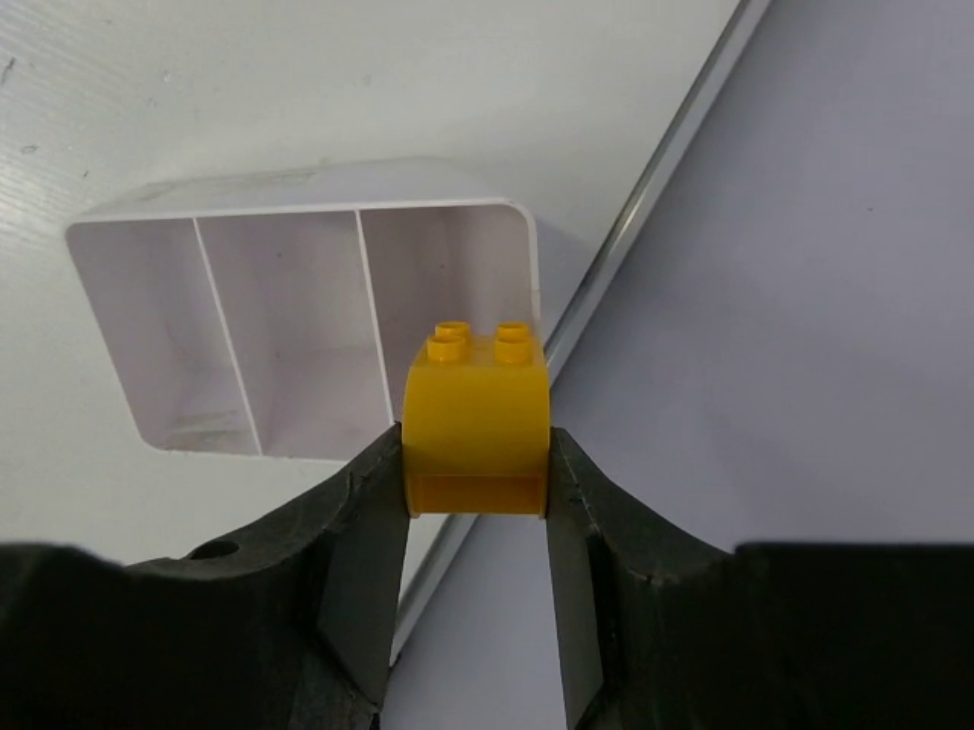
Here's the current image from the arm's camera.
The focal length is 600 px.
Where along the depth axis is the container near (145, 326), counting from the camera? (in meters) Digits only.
0.249

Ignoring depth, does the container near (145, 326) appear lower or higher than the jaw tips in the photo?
higher

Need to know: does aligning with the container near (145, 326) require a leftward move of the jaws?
yes

